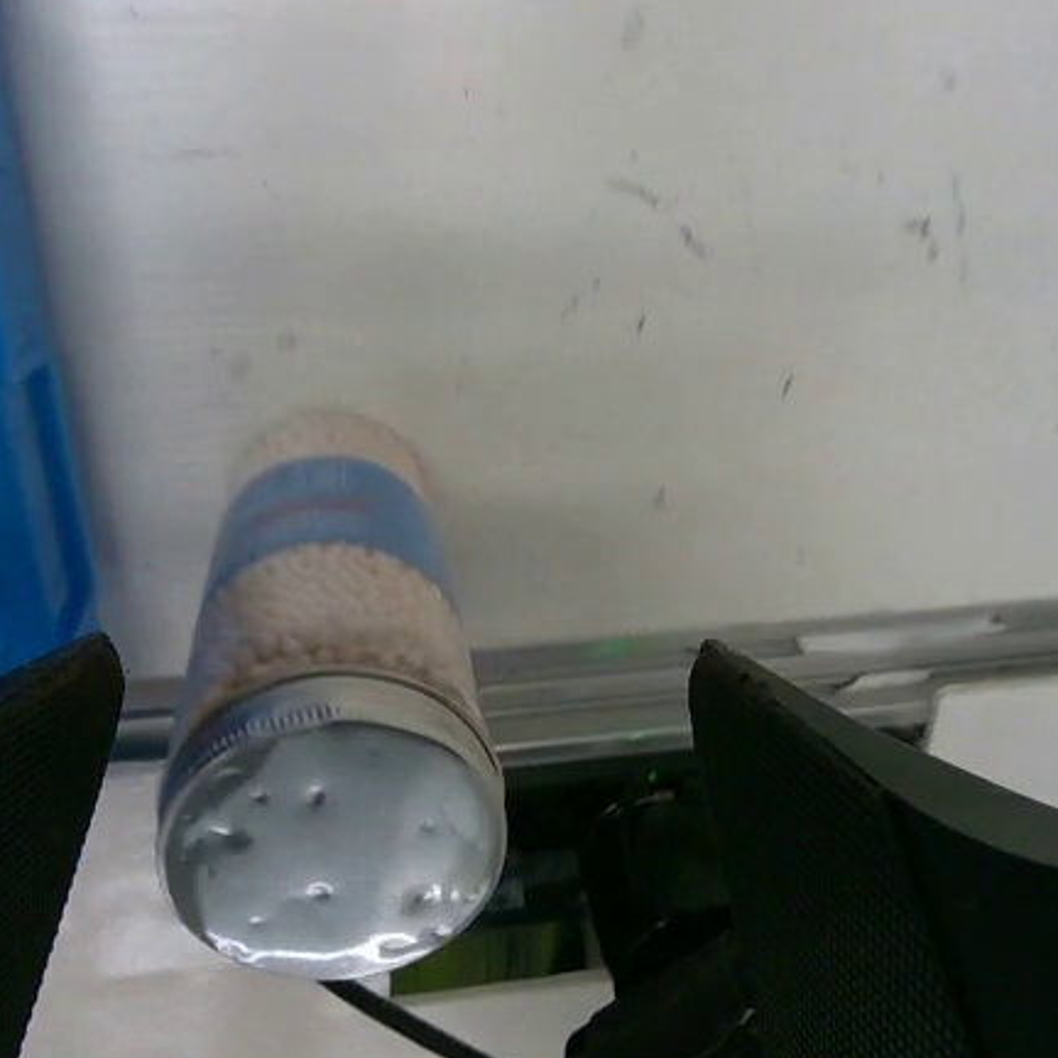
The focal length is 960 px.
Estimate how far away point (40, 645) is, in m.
0.236
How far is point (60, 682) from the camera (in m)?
0.128
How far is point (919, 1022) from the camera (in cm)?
7.7
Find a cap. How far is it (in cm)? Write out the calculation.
Pixel: (331, 809)
Edge pixels: (160, 826), (505, 826)
Size in pixels = 505 - 160 = 345 px
Real size ≈ 5.5 cm
Depth = focal length * real size / size in pixels = 960 * 5.5 / 345 = 15.3 cm
